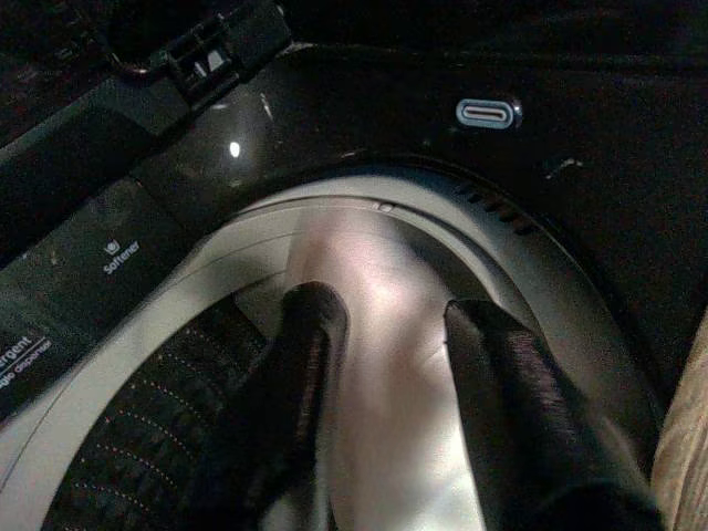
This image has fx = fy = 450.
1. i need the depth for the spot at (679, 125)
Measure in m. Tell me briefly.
The estimated depth of the spot at (679, 125) from the camera is 0.192 m.
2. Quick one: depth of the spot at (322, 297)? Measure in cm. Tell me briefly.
Measured from the camera, the spot at (322, 297) is 8.9 cm away.
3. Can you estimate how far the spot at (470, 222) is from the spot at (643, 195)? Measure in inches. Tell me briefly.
From the spot at (643, 195) to the spot at (470, 222) it is 4.8 in.
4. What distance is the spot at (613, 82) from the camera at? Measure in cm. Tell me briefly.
The spot at (613, 82) has a depth from the camera of 20.6 cm.
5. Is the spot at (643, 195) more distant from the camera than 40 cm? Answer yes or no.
no
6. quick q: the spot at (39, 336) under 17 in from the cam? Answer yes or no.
yes
